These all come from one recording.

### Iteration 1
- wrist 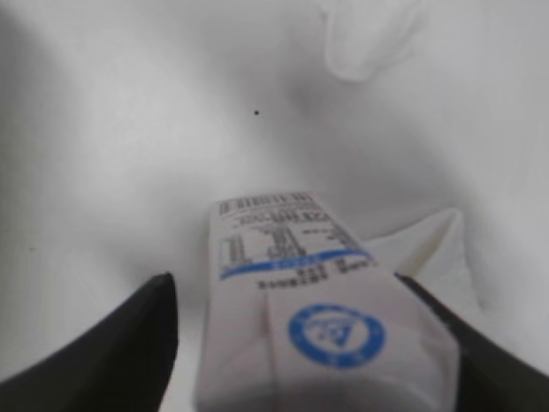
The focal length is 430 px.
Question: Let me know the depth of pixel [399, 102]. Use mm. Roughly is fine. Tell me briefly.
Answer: Pixel [399, 102] is at a depth of 165 millimetres.

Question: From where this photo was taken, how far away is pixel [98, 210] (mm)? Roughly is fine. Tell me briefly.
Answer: The picture puts pixel [98, 210] at a depth of 158 millimetres.

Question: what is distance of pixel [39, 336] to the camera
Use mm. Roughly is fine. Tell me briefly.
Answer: The picture puts pixel [39, 336] at a depth of 165 millimetres.


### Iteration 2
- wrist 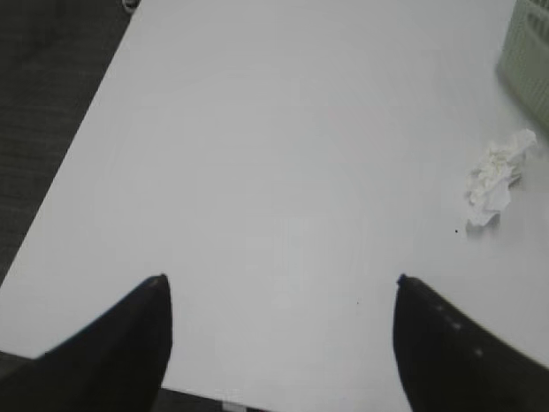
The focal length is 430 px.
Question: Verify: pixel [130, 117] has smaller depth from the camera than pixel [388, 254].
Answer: No

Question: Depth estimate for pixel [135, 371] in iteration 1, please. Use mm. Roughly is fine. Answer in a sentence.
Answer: In camera coordinates, pixel [135, 371] in iteration 1 has a depth of 91 millimetres.

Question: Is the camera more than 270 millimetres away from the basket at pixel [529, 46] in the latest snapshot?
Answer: Yes

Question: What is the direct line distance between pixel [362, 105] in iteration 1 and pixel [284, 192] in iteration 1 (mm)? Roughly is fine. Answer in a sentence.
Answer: The distance separating pixel [362, 105] in iteration 1 and pixel [284, 192] in iteration 1 is roughly 44 millimetres.

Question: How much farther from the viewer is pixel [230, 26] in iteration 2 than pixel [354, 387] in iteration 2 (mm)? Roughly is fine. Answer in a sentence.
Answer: Depth-wise, pixel [230, 26] in iteration 2 exceeds pixel [354, 387] in iteration 2 by 180 millimetres.

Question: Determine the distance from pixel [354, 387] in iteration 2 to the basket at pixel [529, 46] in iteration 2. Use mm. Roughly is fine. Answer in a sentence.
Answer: The distance of pixel [354, 387] in iteration 2 from the basket at pixel [529, 46] in iteration 2 is about 323 millimetres.

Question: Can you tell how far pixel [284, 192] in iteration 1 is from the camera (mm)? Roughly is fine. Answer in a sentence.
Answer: Judging by eye, pixel [284, 192] in iteration 1 is 166 millimetres from the camera.

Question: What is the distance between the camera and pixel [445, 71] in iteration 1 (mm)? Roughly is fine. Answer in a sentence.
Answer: Judging by eye, pixel [445, 71] in iteration 1 is 164 millimetres from the camera.

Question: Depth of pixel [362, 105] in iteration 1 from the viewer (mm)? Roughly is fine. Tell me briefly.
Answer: The depth of pixel [362, 105] in iteration 1 is 163 millimetres.

